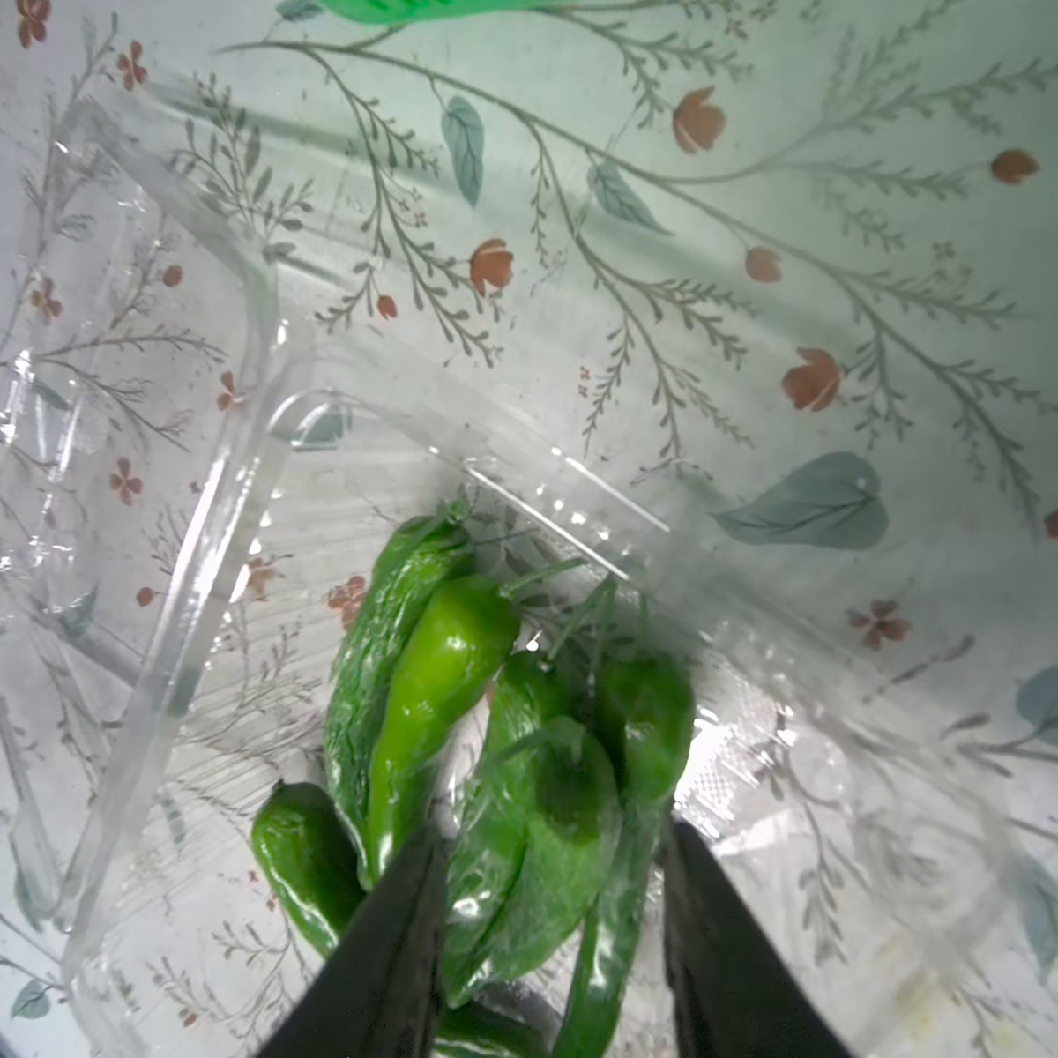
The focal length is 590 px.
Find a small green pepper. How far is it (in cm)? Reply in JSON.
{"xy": [428, 553], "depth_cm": 14.1}
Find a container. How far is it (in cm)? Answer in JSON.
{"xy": [858, 835], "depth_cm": 13.2}
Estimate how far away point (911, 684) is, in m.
0.124
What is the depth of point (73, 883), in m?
0.231
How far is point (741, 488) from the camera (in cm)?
13.1
